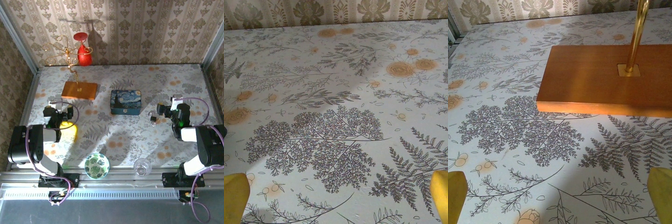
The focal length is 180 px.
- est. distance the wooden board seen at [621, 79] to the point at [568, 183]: 0.134 m.
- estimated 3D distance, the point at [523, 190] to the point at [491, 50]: 0.263 m.
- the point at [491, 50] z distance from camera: 0.325 m.
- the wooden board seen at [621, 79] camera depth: 0.219 m.
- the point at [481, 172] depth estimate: 0.172 m.
